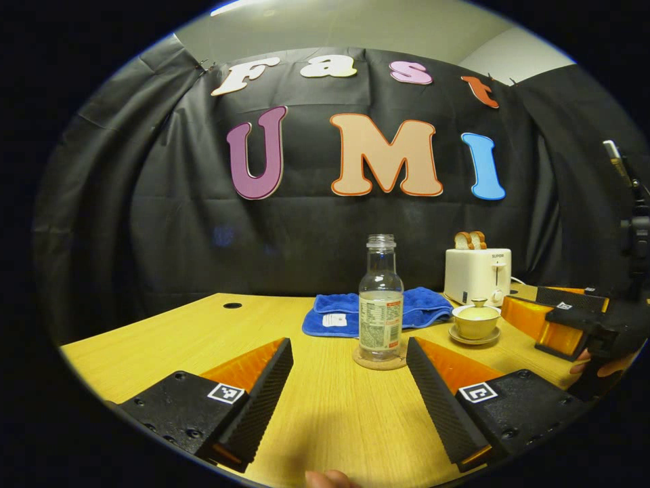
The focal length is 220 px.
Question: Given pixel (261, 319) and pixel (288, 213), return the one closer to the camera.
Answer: pixel (261, 319)

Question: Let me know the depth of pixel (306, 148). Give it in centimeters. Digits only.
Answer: 59.1

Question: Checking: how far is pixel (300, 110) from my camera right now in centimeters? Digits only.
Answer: 58.7

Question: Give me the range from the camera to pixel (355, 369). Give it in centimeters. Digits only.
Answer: 25.5

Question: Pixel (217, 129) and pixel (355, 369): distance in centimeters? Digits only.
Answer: 88.6

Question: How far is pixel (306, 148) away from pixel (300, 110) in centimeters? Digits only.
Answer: 17.8

